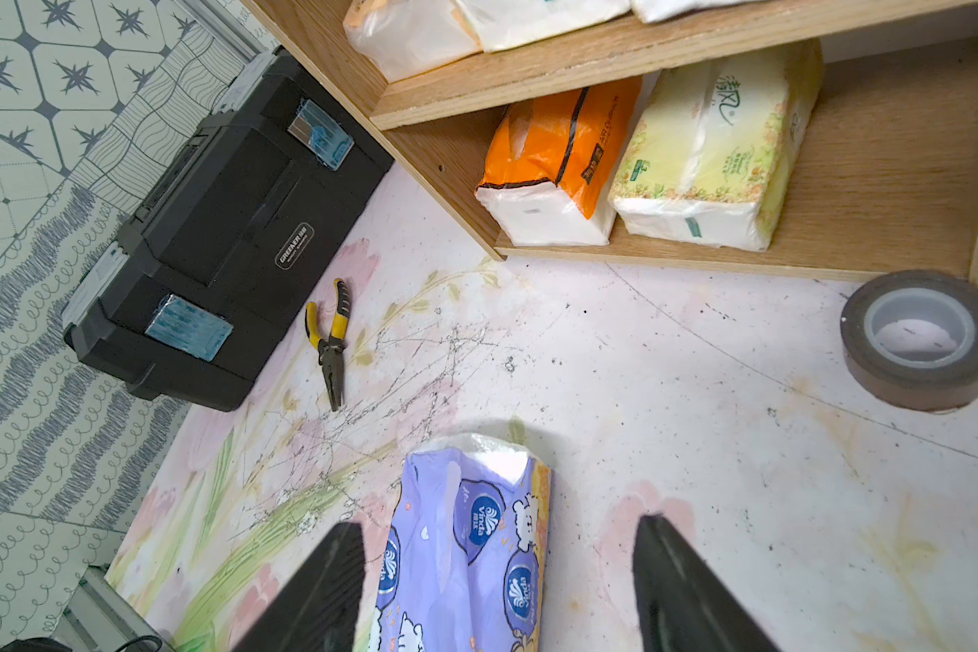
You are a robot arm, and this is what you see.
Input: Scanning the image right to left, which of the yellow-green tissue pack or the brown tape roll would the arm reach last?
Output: the yellow-green tissue pack
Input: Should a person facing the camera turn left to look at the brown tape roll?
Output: yes
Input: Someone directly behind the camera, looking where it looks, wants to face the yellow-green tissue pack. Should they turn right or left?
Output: right
